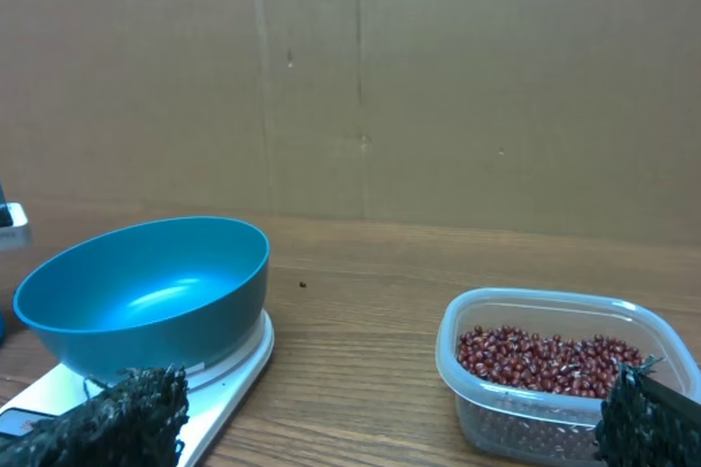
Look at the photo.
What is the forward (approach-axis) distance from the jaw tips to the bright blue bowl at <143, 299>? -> I'd say 24.6 cm.
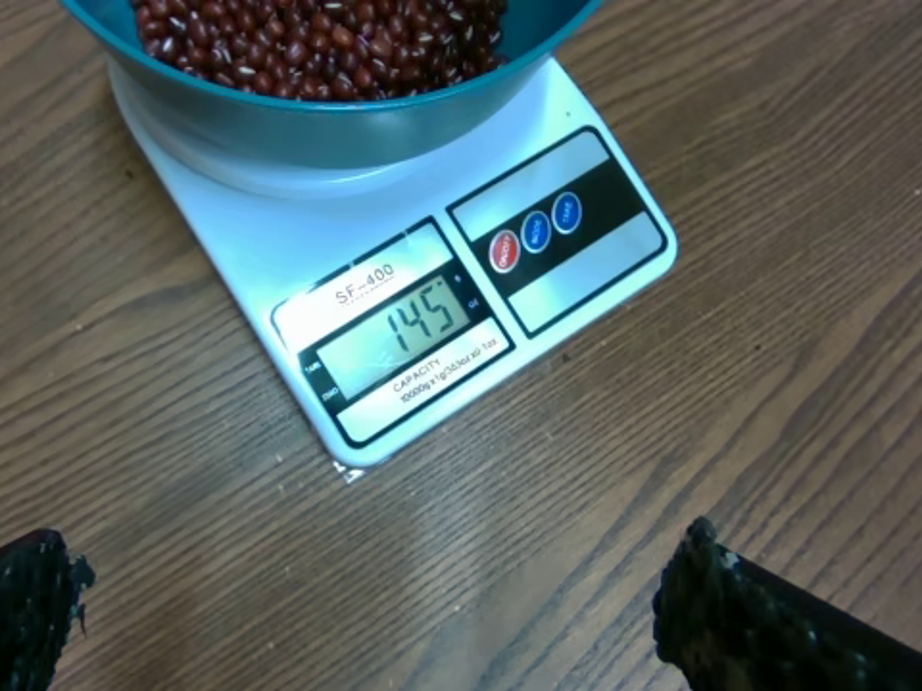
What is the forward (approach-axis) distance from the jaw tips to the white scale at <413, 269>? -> I'd say 13.9 cm.
